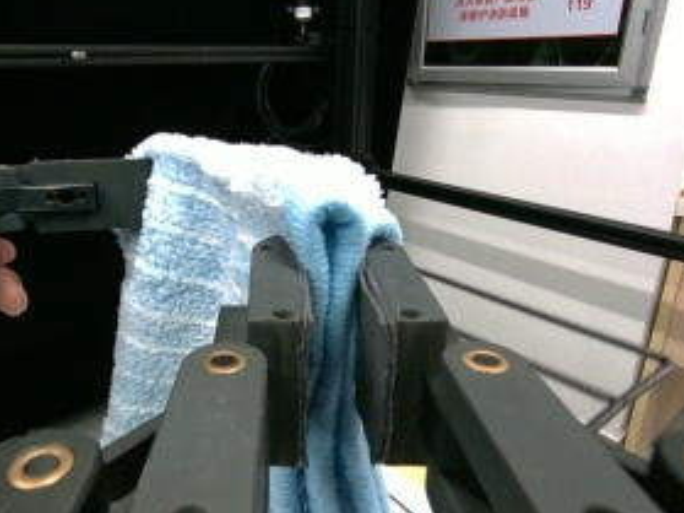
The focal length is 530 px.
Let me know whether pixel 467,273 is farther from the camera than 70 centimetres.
yes

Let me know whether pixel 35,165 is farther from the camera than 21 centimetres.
no

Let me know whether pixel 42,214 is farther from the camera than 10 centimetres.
yes

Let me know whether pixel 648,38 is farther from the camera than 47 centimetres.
yes

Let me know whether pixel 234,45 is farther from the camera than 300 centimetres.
no

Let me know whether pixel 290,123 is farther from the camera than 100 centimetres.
yes

